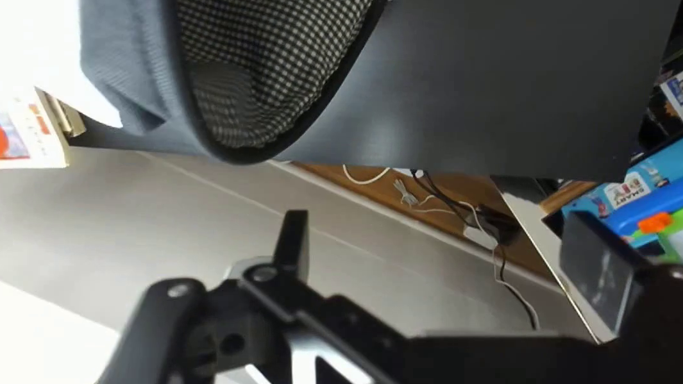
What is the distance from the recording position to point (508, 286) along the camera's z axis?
1102mm

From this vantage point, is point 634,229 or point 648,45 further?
point 634,229

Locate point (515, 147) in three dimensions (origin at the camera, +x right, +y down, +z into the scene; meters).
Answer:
(0.205, -0.053, 0.553)

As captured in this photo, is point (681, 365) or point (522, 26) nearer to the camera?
point (681, 365)

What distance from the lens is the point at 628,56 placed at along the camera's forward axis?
18.79 inches

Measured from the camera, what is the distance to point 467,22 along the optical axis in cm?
48.6

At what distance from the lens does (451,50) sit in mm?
506

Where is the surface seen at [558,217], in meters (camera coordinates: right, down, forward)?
(0.346, 0.040, 0.750)

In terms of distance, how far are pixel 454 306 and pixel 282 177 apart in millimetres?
479

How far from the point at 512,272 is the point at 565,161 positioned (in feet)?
2.105

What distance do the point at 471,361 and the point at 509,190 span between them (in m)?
0.890

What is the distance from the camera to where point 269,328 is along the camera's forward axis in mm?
110

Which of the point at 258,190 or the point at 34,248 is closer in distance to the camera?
the point at 34,248

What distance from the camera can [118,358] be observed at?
0.089 meters

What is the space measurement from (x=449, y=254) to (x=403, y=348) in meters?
1.082

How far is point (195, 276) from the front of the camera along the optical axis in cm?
81.6

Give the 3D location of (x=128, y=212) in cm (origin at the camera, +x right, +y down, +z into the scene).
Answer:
(-38.6, 3.7, 85.7)

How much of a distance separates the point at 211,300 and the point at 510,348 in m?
0.067

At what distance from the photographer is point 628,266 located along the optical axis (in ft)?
0.411

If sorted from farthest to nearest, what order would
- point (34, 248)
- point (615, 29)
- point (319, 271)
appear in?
point (319, 271)
point (34, 248)
point (615, 29)

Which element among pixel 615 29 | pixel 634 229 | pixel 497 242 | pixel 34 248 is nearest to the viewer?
pixel 615 29

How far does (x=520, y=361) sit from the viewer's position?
0.090 meters

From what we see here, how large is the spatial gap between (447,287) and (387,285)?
155 millimetres
